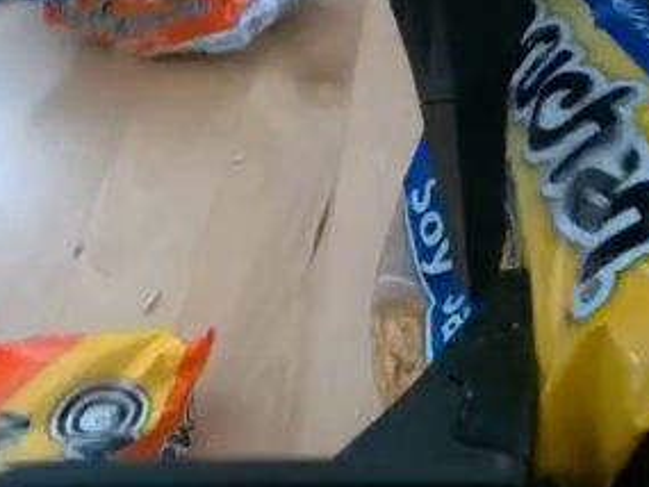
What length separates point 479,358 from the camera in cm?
7.5

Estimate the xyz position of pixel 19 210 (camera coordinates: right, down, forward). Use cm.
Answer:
(-11.3, -1.3, 30.8)

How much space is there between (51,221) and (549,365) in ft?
0.840

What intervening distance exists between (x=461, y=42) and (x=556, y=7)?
0.016 m

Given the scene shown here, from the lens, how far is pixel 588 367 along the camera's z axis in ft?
0.243

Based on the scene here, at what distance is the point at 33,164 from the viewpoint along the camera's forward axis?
12.80 inches

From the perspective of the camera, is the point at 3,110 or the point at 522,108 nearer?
the point at 522,108

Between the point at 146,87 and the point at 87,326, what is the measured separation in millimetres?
127

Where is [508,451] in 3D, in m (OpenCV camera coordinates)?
(0.015, 0.017, 0.059)

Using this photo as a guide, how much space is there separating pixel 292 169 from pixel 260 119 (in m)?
0.036

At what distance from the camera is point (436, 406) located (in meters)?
0.067

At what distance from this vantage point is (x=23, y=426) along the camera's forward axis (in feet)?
0.654

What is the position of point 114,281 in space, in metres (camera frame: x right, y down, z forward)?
(-0.070, 0.012, 0.277)

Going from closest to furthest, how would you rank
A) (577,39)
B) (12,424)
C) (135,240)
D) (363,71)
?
1. (577,39)
2. (12,424)
3. (135,240)
4. (363,71)

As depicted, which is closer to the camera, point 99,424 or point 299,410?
point 99,424

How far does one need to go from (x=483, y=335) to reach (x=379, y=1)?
1.036ft

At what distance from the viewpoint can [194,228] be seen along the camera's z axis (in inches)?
11.30

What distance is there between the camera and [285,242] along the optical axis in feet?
0.904

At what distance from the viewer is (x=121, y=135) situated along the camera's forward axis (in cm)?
32.9

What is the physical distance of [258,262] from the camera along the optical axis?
0.272m

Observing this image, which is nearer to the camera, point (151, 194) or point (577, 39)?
point (577, 39)

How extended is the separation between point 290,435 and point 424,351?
0.106 meters

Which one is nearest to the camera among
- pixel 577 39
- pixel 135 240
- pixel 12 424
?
pixel 577 39
